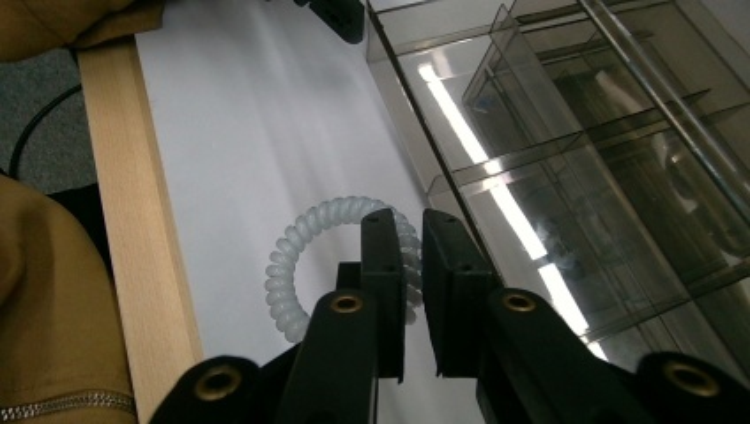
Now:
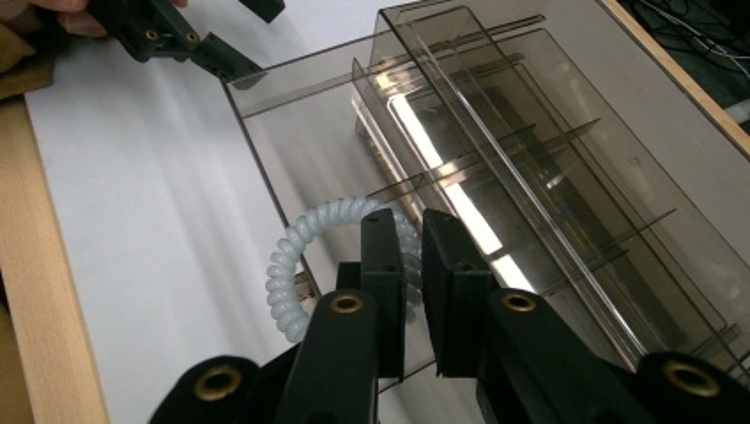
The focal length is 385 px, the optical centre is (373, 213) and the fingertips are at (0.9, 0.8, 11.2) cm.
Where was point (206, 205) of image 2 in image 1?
[305, 159]
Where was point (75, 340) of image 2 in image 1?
[168, 282]
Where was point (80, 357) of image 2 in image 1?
[173, 300]
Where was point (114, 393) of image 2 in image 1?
[210, 338]
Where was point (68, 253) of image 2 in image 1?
[169, 195]
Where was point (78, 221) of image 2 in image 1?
[180, 163]
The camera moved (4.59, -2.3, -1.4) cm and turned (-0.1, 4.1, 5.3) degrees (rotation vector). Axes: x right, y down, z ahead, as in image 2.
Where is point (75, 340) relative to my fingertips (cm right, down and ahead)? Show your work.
Match in image 1: (168, 282)
Lens distortion: small
Corrected for the turn = (168, 282) rotated by (0.1, -4.1, -5.3) degrees = (139, 305)
Disparity in x = 139 - 75 = 64 px
Pixels from centre = 139 - 373 = -234 px
Depth = (focal length × move right - pixels from centre × move ahead) / disparity = (385 × 4.59 - (-234) × (-1.4)) / 64 = (1767.15 - 327.6) / 64 = 1439.55 / 64 = 22.5 cm
Right of the camera ≈ -17.6 cm
Down from the camera ≈ 7.5 cm
Offset = (right, down, depth) - fingertips = (-17.6, 7.5, 22.5) - (0.9, 0.8, 11.2) = (-18.5, 6.7, 11.3) cm
Between the fingers? no
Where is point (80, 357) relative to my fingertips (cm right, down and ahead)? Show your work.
Match in image 1: (173, 300)
Lens distortion: small
Corrected for the turn = (173, 300) rotated by (0.1, -4.1, -5.3) degrees = (146, 323)
Disparity in x = 146 - 80 = 66 px
Pixels from centre = 146 - 373 = -227 px
Depth = (focal length × move right - pixels from centre × move ahead) / disparity = (385 × 4.59 - (-227) × (-1.4)) / 66 = (1767.15 - 317.8) / 66 = 1449.35 / 66 = 22.0 cm
Right of the camera ≈ -16.9 cm
Down from the camera ≈ 8.4 cm
Offset = (right, down, depth) - fingertips = (-16.9, 8.4, 22.0) - (0.9, 0.8, 11.2) = (-17.8, 7.6, 10.8) cm
Between the fingers? no
